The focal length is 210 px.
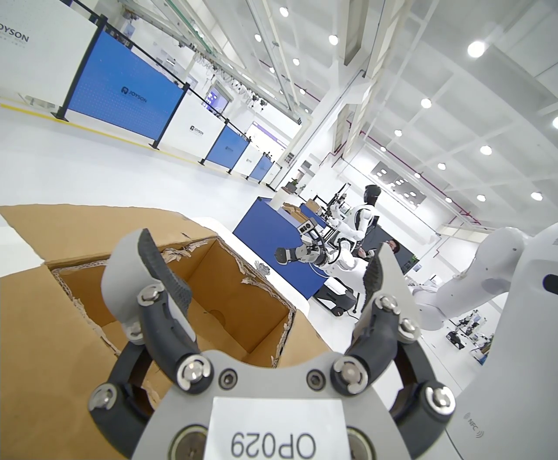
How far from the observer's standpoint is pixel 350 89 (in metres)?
5.21

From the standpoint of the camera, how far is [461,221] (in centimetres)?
691.2

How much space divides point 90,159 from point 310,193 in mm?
6713

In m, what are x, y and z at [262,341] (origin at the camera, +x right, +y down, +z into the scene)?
(-0.020, 0.229, 0.447)

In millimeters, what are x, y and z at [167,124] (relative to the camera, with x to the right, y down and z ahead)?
(-1670, -1778, 3283)

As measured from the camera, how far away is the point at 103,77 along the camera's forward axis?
2.17 meters

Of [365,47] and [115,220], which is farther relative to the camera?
[365,47]

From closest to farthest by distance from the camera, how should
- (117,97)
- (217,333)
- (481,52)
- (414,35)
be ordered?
1. (217,333)
2. (117,97)
3. (481,52)
4. (414,35)

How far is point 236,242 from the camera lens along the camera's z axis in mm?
922

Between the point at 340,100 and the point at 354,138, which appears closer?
the point at 340,100

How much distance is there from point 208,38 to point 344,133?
536.4cm

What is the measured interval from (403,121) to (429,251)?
4.18 m

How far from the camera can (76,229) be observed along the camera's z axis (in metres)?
0.23

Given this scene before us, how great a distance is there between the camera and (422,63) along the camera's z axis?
4.12 metres

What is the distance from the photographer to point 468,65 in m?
3.48

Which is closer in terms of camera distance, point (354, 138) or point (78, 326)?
point (78, 326)

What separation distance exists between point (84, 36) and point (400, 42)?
5.56 meters

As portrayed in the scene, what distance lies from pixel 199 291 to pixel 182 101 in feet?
12.39

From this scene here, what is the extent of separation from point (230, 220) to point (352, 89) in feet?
16.17

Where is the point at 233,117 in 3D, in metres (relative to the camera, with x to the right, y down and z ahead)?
(-1.220, -3.840, 6.714)

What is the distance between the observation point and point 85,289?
218mm

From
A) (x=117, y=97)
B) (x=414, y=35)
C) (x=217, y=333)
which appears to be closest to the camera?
(x=217, y=333)

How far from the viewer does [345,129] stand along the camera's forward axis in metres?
7.34
